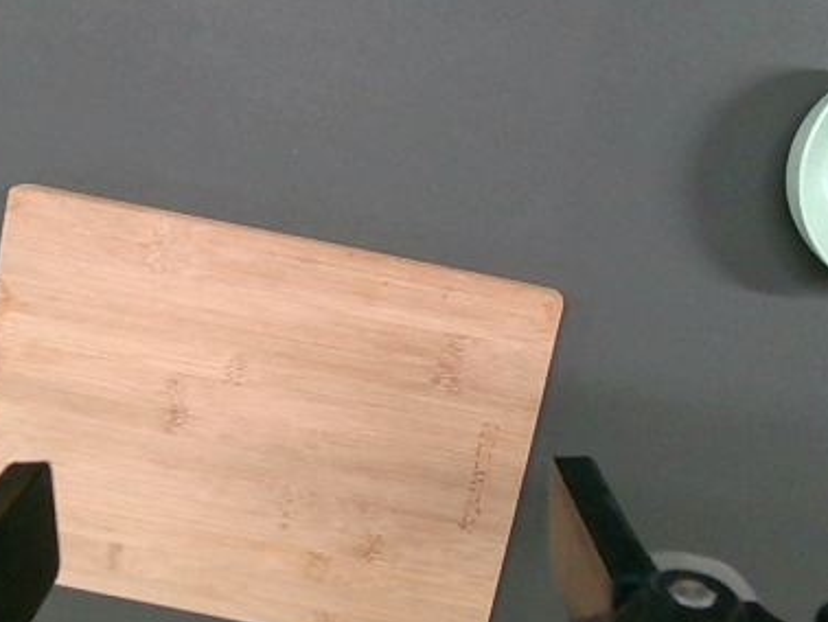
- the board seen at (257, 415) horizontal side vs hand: Left
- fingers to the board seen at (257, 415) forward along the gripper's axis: 34.0 centimetres
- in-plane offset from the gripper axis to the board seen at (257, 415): 5.2 centimetres to the left; 10.2 centimetres down
